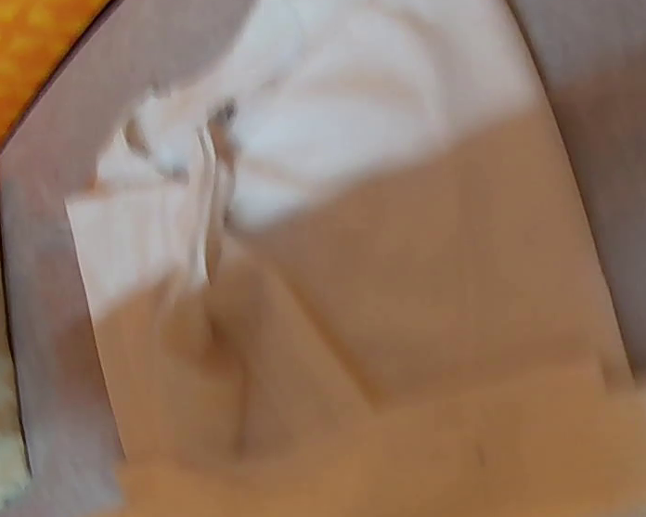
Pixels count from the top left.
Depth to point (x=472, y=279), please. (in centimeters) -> Its depth is about 23.6 cm.
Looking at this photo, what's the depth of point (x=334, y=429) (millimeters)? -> Depth: 272 mm.
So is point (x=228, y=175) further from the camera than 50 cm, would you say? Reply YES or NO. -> NO
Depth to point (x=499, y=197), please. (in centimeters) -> The depth is 23.1 cm.
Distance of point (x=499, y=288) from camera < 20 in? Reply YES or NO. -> YES
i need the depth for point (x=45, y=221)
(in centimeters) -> 49.6 cm.
